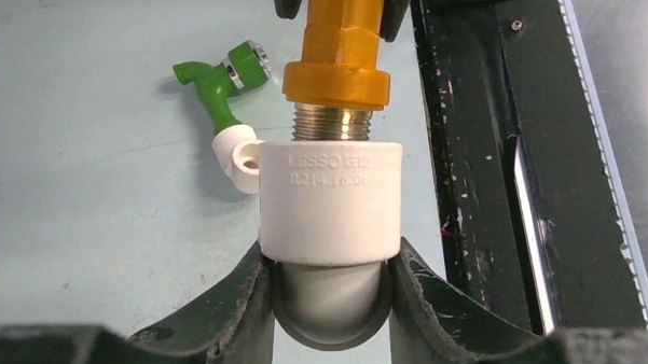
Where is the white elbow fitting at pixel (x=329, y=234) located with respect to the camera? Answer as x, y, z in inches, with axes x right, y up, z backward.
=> -0.1, -0.4, -4.4
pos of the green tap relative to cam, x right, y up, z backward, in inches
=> -3.6, 4.0, -16.0
